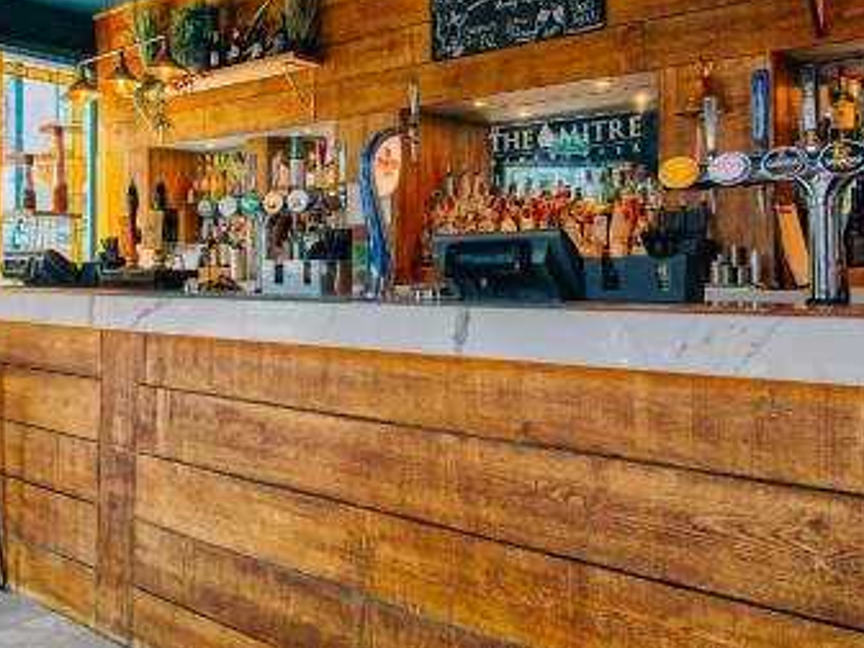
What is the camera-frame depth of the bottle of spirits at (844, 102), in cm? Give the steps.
Opposite edges: (845, 75), (845, 137)
Real size parallel to the image plane ≈ 23.3 cm
Size in the image = 137 − 75 = 62 px
Focal length ≈ 910 px
Depth = focal length × real size ÷ size in the image = 910 × 23.3 ÷ 62 = 342.0 cm
